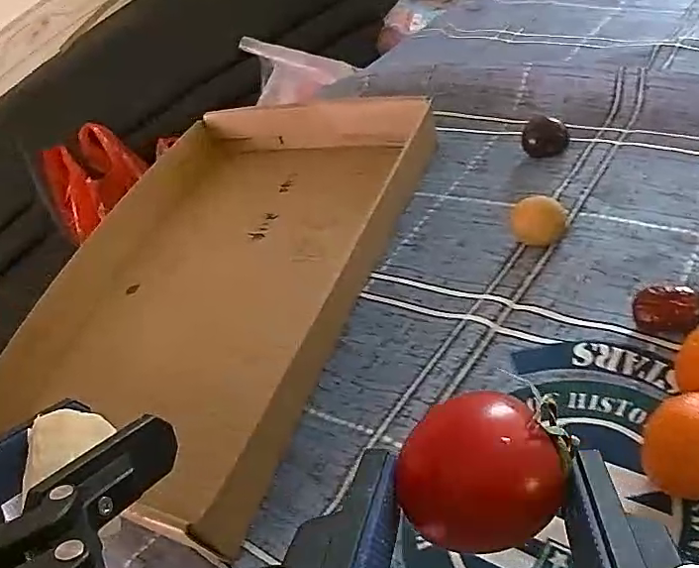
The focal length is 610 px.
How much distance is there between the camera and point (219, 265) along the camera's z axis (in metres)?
0.382

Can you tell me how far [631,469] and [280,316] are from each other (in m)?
0.196

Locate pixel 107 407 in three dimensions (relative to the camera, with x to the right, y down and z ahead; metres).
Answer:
(-0.140, 0.067, 0.323)

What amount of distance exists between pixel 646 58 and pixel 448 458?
401 mm

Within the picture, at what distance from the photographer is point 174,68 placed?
1151 millimetres

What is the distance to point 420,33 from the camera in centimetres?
56.2

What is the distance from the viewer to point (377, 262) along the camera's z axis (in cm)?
33.5

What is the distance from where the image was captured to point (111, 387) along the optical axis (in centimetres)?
33.5

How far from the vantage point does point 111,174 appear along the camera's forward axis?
106.3 cm

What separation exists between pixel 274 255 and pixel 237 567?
0.622ft

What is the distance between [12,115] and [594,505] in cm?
131.2

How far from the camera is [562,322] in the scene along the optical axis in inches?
10.09

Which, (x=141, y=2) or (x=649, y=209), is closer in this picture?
(x=649, y=209)

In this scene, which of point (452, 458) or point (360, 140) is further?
point (360, 140)

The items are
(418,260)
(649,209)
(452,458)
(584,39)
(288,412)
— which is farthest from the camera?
(584,39)

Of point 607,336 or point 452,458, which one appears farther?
point 607,336

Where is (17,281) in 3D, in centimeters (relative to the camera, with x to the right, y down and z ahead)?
(-70.0, -1.3, 113.9)

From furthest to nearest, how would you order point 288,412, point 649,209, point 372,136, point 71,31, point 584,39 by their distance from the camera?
1. point 71,31
2. point 584,39
3. point 372,136
4. point 649,209
5. point 288,412

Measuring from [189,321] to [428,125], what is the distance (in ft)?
0.621

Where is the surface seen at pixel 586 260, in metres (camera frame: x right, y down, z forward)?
(0.112, -0.012, 0.276)

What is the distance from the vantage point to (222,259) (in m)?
0.385

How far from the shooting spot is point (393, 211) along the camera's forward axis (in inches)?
13.53

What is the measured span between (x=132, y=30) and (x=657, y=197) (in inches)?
45.00
